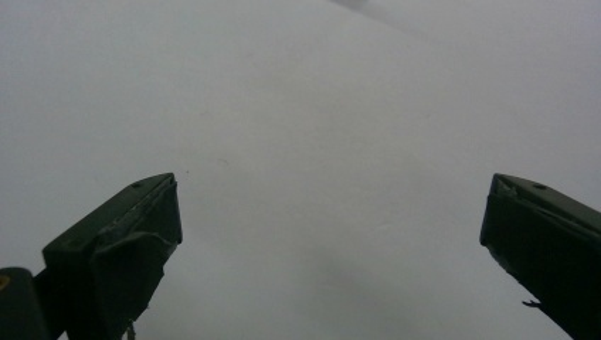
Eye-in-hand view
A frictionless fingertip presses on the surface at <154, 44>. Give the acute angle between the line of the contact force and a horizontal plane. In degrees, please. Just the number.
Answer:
90
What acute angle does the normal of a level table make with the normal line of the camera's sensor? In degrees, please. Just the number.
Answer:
27
